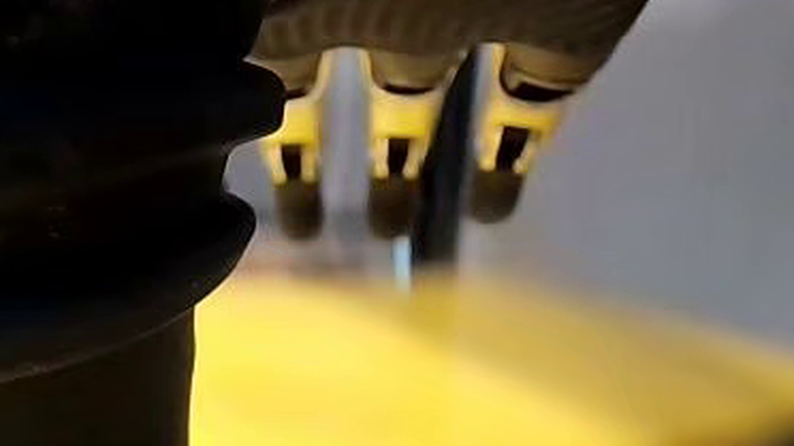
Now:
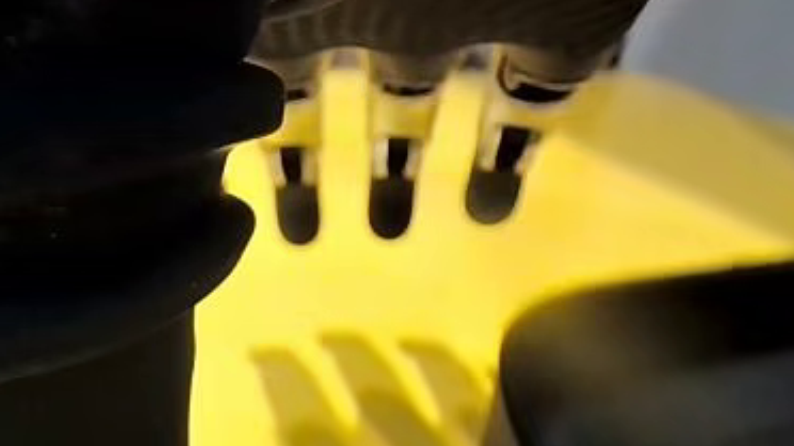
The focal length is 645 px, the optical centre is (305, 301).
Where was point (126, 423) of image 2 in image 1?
on the gripper
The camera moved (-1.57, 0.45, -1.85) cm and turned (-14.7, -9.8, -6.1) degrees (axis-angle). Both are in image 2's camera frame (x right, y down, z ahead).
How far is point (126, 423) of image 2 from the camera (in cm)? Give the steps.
Same point in image 1: it moves with the camera, so can't triangulate
Estimated depth: about 6.7 cm
